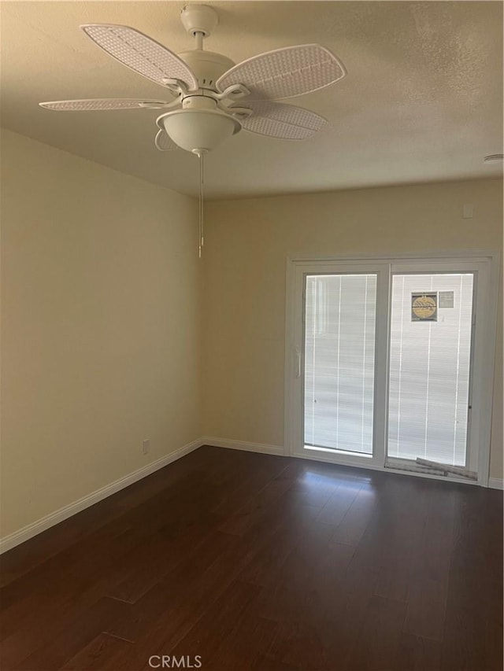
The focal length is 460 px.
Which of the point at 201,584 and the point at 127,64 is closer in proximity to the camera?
the point at 127,64

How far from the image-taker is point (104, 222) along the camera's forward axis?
11.8 feet

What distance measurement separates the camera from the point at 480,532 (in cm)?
324

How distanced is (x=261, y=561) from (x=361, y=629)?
761 millimetres

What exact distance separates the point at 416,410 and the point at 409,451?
41 centimetres

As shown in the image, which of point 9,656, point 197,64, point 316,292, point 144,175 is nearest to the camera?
point 197,64

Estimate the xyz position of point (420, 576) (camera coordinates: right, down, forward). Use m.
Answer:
(1.00, 1.44, 2.73)

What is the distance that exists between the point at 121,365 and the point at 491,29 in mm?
3255

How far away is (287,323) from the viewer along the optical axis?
4.66 meters

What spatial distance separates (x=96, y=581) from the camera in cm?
266

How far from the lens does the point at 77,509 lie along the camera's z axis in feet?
11.4

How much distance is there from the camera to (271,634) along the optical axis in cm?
224

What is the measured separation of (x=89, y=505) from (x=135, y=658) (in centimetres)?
167

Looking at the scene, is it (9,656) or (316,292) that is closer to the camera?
(9,656)

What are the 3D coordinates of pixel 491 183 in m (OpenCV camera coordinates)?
(2.01, -1.28, 3.86)

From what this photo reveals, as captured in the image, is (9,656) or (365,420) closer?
(9,656)

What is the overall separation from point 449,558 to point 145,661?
193 centimetres

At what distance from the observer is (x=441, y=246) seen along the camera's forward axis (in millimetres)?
4043

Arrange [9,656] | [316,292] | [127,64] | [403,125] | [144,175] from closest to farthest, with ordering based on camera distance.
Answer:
1. [127,64]
2. [9,656]
3. [403,125]
4. [144,175]
5. [316,292]

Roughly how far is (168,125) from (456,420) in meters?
3.59

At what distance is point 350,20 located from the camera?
64.4 inches

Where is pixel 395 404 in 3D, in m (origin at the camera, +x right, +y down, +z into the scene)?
(1.36, 0.65, 4.32)

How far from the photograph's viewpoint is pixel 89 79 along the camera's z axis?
2.12 metres
